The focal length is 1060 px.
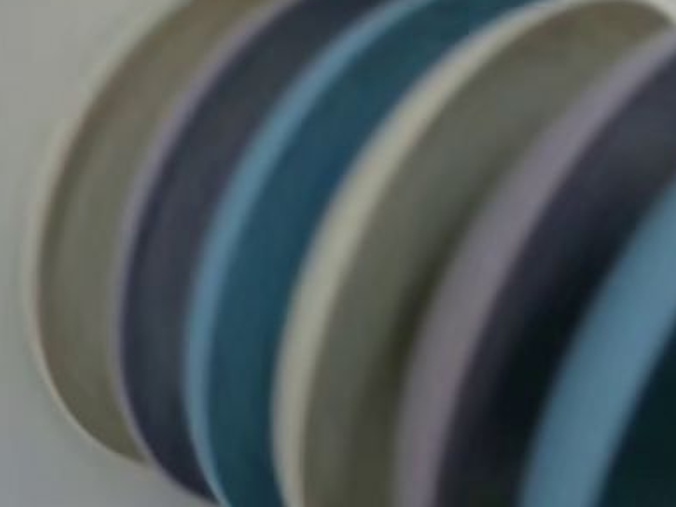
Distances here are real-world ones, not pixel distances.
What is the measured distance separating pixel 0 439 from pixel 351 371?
14.6cm

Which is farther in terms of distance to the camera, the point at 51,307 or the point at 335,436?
the point at 51,307

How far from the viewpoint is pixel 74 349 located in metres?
0.330

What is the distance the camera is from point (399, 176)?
257mm

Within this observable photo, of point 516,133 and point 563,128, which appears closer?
point 563,128

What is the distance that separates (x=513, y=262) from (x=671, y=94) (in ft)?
0.244

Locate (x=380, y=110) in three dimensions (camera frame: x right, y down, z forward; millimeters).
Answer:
(11, -38, 290)

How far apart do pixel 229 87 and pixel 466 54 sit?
68 millimetres

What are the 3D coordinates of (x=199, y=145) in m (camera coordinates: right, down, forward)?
(-0.038, -0.030, 0.295)

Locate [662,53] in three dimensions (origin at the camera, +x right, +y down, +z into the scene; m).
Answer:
(0.074, -0.046, 0.252)

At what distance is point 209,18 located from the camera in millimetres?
336

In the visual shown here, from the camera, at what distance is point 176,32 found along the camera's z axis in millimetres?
332

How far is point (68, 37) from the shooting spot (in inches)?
12.74

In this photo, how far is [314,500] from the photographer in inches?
10.46

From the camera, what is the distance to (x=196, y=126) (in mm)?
294

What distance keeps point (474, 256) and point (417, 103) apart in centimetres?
5.1

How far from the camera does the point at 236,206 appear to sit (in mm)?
268

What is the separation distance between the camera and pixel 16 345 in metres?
0.339

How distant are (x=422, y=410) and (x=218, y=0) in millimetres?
165

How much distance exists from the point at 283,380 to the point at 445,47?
0.352 ft
